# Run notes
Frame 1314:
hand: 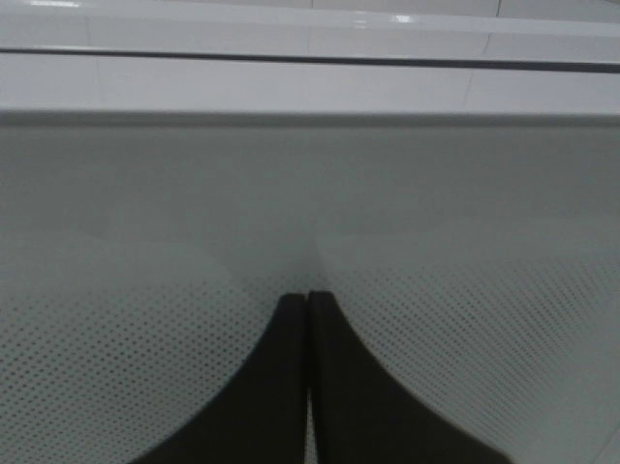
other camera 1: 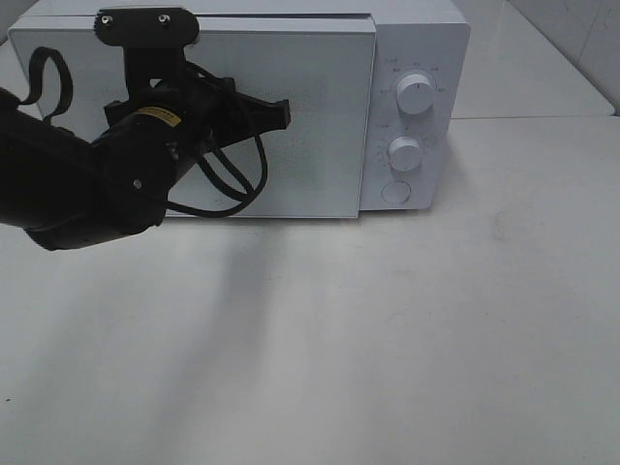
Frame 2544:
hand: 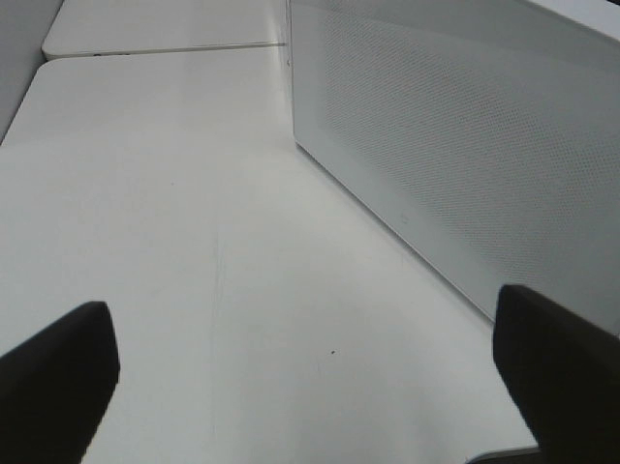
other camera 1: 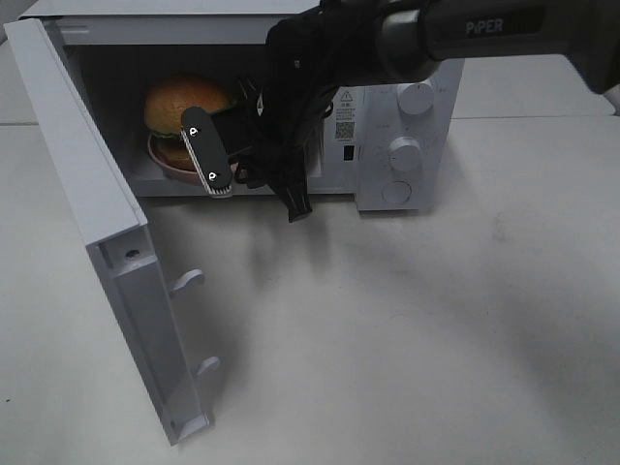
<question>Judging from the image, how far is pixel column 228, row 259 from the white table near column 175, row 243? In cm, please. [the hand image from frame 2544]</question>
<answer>~5.6 centimetres</answer>
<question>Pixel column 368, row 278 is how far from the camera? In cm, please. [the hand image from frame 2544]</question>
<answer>~43.1 centimetres</answer>
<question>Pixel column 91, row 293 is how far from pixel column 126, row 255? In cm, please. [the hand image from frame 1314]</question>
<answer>~1.4 centimetres</answer>
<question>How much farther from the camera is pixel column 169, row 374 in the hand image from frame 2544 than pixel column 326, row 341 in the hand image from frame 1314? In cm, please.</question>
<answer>28.2 centimetres</answer>
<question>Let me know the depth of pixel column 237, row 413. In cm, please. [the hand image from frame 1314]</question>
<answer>~7.0 centimetres</answer>
